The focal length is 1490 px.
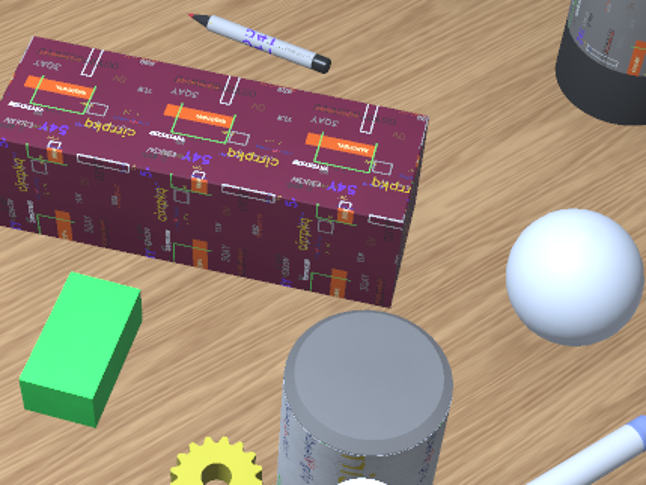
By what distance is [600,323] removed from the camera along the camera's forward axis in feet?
2.28

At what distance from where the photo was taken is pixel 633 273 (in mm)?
697

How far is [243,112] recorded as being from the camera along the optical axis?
0.72 meters

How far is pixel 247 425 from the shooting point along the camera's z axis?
2.294ft

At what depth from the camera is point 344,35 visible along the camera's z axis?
860 mm

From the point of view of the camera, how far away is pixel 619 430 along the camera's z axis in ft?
2.27

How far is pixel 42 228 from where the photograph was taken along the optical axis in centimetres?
75.5

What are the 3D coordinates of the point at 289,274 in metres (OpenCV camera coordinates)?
(-0.016, 0.016, 0.740)

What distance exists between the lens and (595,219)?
704mm

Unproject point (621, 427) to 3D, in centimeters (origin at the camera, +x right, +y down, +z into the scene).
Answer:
(14.0, 8.6, 69.7)

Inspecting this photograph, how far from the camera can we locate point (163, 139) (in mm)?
711

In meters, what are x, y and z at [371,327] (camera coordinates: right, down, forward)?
(0.019, 0.034, 0.588)
